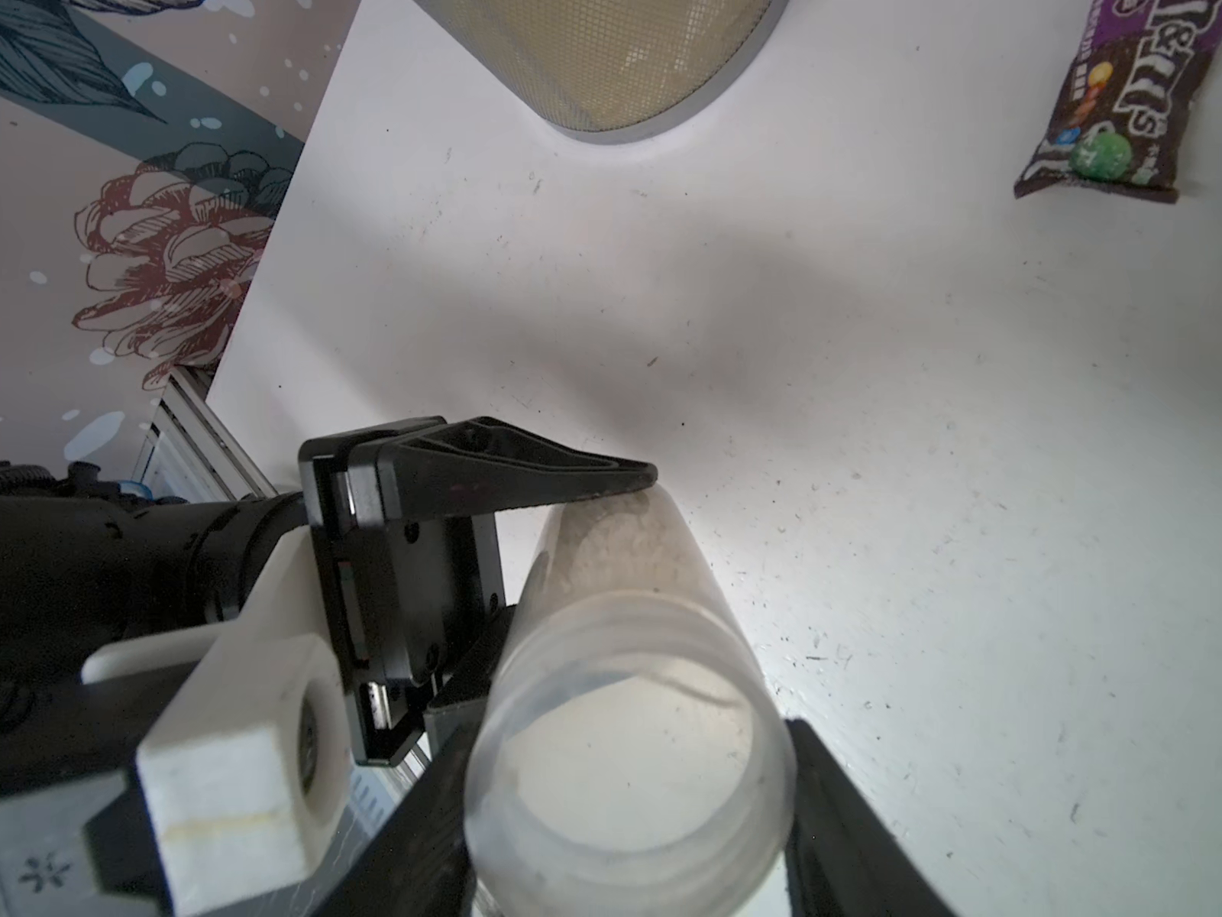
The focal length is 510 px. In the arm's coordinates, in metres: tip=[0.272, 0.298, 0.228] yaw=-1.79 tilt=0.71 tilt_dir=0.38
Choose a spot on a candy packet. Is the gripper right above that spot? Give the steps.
Candy packet: pixel (1143, 59)
Going straight down, the gripper lands at: (801, 589)
Error right in the image ≈ 0.150 m
Error up in the image ≈ 0.219 m
Image right, in the arm's axes = (cos(yaw), sin(yaw)) = (cos(-1.79), sin(-1.79)) = (-0.217, -0.976)
Image up, in the arm's axes = (-sin(yaw), cos(yaw)) = (0.976, -0.217)
Move = error right · image right + error up · image up = 0.150 · (-0.217, -0.976) + 0.219 · (0.976, -0.217) = (0.181, -0.194) m
New position = tip + move = (0.272, 0.298) + (0.181, -0.194) = (0.453, 0.104) m
Length of the move = √(0.181² + (-0.194)²) = 0.265 m
Lined up (within 0.02 m)? 0.265 ≥ 0.02, so no
